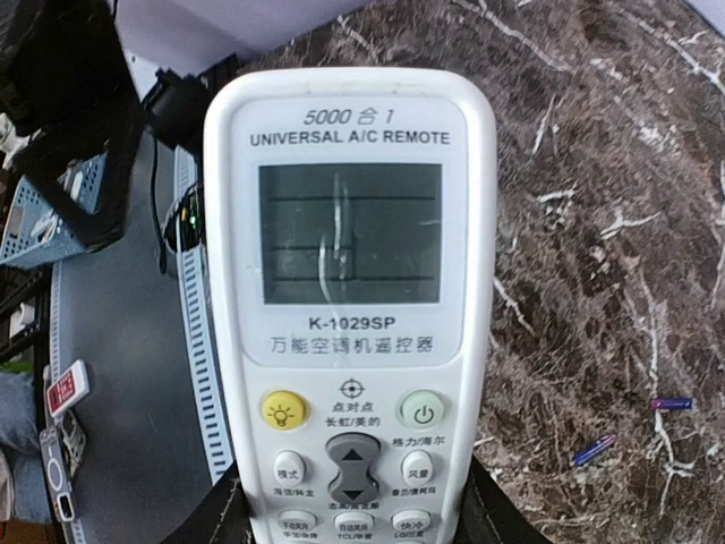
[INFO] more remote of the spot at column 597, row 166 and the spot at column 658, row 388: spot at column 597, row 166
[INFO] d(the spot at column 61, row 491, the spot at column 597, row 166) (millimeters): 864
[INFO] camera depth of the spot at column 672, row 151 (millimeters): 301
[INFO] real distance the spot at column 658, row 388 to the spot at column 67, row 47 (millimeters): 456
[INFO] the spot at column 478, row 53 camera depth (millimeters): 415
[INFO] the spot at column 67, row 47 camera distance (millimeters): 109
